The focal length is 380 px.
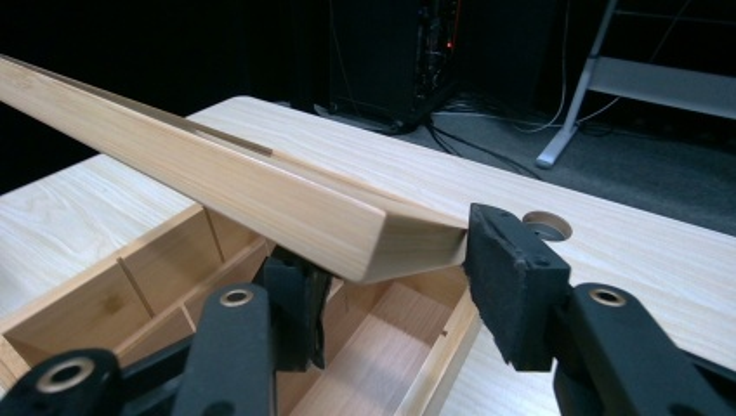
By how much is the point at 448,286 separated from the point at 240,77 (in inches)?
61.87

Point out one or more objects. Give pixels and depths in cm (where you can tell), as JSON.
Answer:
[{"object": "lid", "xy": [262, 198]}, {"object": "box dividers", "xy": [172, 330], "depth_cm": 22.7}]

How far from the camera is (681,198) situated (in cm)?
147.9

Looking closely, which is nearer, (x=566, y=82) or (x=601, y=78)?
(x=601, y=78)

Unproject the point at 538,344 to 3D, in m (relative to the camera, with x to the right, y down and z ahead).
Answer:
(0.033, 0.027, 0.073)

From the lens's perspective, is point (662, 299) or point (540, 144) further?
point (540, 144)

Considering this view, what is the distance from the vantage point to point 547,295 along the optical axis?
7.0 centimetres

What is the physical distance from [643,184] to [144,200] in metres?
1.800

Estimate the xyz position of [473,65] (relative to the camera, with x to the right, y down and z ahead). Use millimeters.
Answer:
(568, -768, 2024)

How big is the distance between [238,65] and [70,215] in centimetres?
133.7

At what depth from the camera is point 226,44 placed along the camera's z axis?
4.902ft

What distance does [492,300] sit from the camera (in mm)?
82

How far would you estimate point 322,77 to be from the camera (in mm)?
1793

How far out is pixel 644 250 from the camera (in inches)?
14.63

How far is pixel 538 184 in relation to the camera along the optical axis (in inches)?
18.13

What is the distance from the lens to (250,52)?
1618mm

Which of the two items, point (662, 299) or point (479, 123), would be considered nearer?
point (662, 299)

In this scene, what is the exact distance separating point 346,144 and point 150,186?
25.5cm
